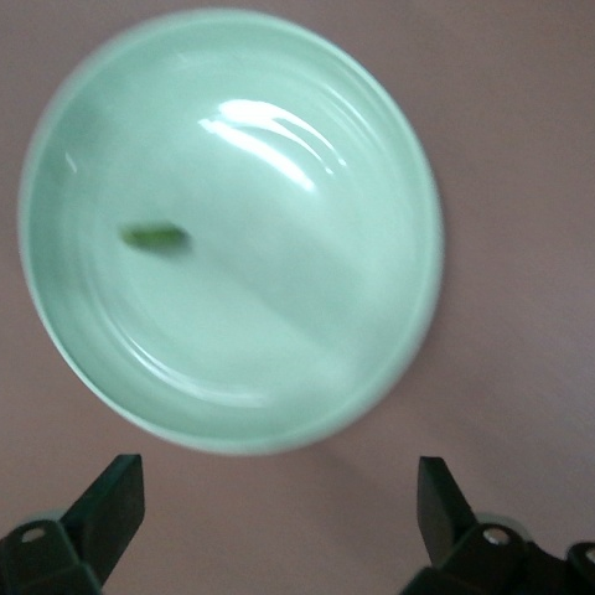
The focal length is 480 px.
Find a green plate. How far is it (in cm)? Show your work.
Pixel: (252, 335)
Edges: (73, 75), (388, 390)
Size in pixels = √((388 - 73)² + (390 - 75)²) = 445 px
Real size ≈ 21.3 cm
Distance from the camera = focal length · real size / size in pixels = 480 · 21.3 / 445 = 23.0 cm
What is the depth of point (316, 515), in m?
0.266
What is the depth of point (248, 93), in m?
0.224
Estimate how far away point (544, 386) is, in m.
0.236
